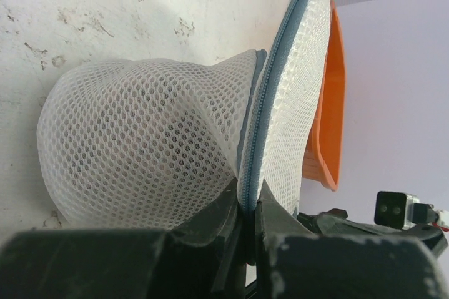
Measure the sideways offset of the orange bin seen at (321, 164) from the jaws. Reply in plain English.
=> Roughly 11.3cm to the right.
how much further forward from the gripper tips to the orange bin
Reply in plain English.
=> Approx. 21.2cm.
